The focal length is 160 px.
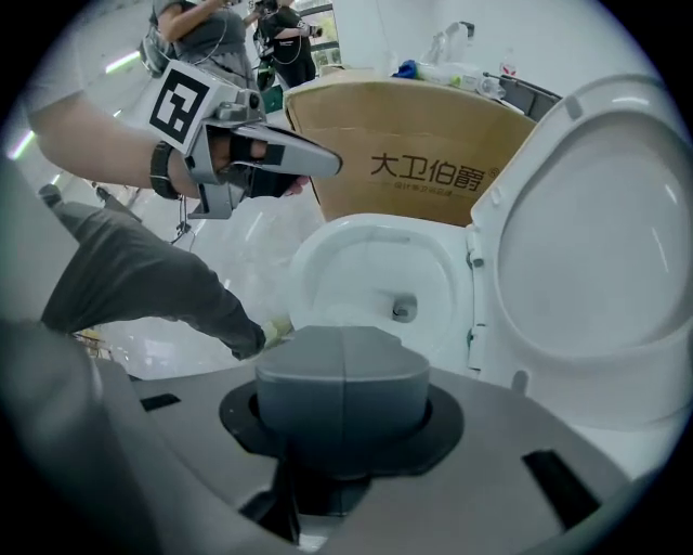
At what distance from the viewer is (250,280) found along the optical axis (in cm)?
84.6

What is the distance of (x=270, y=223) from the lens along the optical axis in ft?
3.165

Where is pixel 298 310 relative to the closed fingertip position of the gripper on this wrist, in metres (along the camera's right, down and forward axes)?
(-0.097, 0.022, 0.229)

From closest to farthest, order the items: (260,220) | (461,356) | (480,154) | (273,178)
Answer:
(273,178), (461,356), (480,154), (260,220)

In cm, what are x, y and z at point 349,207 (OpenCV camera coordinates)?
(0.7, -27.1, 62.6)

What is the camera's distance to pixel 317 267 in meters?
0.396

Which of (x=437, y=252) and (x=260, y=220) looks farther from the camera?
(x=260, y=220)

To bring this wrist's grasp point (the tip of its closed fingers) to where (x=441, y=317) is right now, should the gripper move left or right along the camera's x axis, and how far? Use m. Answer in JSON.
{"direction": "right", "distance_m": 0.230}

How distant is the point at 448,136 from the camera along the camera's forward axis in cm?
29.5

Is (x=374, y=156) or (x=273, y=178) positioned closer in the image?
(x=273, y=178)

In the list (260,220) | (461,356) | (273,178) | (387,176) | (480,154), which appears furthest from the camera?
(260,220)

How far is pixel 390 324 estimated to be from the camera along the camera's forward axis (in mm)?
481

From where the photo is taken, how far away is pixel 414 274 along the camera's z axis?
434 millimetres

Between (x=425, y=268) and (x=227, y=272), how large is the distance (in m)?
1.064

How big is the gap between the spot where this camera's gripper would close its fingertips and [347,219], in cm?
34.3

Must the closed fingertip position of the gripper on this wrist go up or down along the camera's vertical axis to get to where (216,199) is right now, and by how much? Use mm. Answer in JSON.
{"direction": "up", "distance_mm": 133}

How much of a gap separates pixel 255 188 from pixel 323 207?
50.9 cm

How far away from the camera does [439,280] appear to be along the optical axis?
15.05 inches

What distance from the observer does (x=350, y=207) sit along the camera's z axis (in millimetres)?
624

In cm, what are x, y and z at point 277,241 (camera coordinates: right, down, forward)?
(-40.8, -20.0, 90.5)

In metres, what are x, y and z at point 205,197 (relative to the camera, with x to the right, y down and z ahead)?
(-0.151, -0.082, 0.132)

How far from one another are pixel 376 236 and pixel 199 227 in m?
1.563

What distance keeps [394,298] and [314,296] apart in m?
0.258

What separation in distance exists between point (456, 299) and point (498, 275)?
112mm

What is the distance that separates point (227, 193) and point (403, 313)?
0.533 meters

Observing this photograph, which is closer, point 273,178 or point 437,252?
point 273,178

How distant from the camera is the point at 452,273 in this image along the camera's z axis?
33.0 centimetres
